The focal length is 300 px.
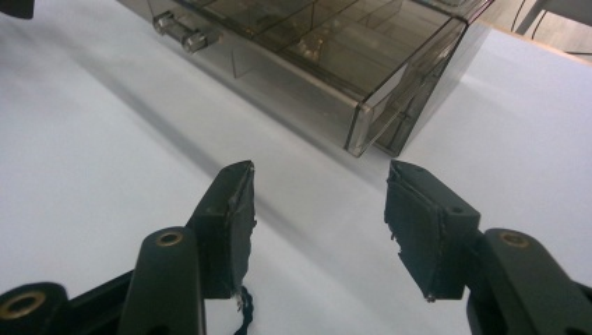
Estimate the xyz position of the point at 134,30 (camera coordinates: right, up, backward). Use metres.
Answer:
(-0.164, 0.140, -0.307)

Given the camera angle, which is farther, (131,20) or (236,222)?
(131,20)

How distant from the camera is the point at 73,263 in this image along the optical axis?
0.546ft

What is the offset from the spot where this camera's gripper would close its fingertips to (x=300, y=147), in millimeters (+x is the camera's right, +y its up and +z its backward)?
(-5, 21, -115)

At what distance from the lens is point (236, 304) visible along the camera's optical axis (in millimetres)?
157

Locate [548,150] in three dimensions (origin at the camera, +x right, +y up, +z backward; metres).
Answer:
(0.203, 0.014, -0.242)

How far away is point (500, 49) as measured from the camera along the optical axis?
0.331 meters

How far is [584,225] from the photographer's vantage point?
20.0cm

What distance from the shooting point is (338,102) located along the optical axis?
12.1 centimetres

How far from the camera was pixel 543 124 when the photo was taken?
0.260 meters

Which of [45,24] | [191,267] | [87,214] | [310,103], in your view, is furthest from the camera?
[45,24]

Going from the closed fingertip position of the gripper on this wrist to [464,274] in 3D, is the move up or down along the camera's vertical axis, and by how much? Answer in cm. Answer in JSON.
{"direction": "down", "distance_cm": 1.9}

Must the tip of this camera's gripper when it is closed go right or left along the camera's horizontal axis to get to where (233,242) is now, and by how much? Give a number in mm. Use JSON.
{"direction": "left", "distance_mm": 24}

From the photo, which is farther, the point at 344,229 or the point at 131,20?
the point at 131,20

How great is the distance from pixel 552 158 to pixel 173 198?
11.18 inches

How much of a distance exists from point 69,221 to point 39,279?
3.4 cm

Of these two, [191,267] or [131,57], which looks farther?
[131,57]

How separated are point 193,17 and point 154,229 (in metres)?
0.121

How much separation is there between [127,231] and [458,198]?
17.7 centimetres

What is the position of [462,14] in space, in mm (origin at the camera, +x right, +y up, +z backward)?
(81, 73, -145)

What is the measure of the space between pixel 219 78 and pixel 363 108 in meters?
0.188

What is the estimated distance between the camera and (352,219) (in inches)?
7.63

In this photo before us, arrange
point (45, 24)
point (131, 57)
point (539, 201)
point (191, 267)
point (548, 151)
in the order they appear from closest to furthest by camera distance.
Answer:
point (191, 267) < point (539, 201) < point (548, 151) < point (131, 57) < point (45, 24)

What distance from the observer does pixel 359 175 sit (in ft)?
0.705

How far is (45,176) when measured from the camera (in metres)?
0.198

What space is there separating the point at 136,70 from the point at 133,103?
0.045 metres

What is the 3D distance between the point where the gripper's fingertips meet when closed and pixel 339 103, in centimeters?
3.4
